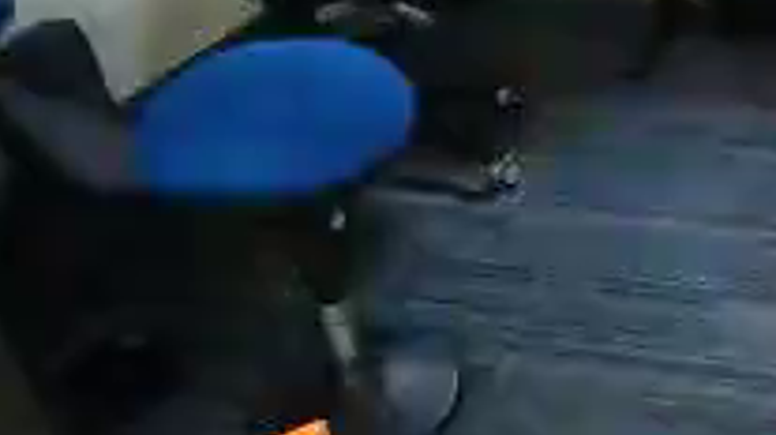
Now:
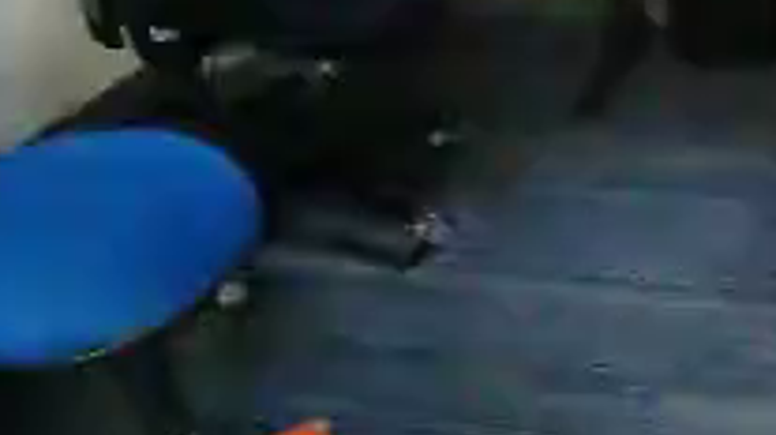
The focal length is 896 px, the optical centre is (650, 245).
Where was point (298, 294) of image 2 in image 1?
[394, 222]
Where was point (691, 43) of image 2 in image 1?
[728, 19]
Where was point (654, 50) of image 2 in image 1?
[693, 27]
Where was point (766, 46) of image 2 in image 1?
out of view
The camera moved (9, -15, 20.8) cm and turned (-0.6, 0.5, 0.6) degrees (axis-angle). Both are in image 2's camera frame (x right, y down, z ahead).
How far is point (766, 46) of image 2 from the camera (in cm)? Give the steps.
In image 1: out of view, so can't triangulate
Depth by eye ≈ 235.9 cm
